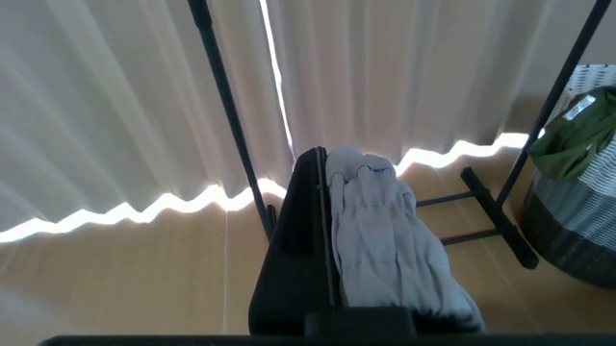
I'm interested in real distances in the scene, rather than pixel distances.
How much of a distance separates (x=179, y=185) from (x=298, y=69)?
59.7 cm

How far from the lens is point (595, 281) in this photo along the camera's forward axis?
812mm

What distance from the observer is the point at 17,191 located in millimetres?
1045

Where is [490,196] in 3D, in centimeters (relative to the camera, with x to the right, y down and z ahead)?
(61.9, 8.6, 102.9)

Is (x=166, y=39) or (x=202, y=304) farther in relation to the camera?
(x=202, y=304)

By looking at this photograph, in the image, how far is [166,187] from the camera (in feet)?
3.788

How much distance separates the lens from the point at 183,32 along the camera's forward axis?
2.489 feet

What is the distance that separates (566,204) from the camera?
756 mm

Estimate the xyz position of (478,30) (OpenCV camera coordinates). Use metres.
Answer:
(0.484, -0.385, 0.857)

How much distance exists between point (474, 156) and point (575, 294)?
528 millimetres

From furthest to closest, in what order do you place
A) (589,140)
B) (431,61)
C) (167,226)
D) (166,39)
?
(167,226)
(431,61)
(166,39)
(589,140)

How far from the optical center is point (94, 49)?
2.522ft

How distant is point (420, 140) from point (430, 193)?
19.6cm

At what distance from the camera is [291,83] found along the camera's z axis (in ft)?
2.934

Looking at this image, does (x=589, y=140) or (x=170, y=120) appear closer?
(x=589, y=140)

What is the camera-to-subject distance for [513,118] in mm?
1116

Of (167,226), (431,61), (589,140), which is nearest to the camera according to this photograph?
(589,140)

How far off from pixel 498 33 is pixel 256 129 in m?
0.753

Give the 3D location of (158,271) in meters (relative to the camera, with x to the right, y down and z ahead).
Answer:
(-0.466, 0.328, 1.018)

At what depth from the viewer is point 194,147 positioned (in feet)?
3.392

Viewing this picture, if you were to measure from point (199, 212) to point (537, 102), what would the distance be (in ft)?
4.120

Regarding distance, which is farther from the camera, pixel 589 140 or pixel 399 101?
pixel 399 101

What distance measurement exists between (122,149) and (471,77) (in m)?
1.108
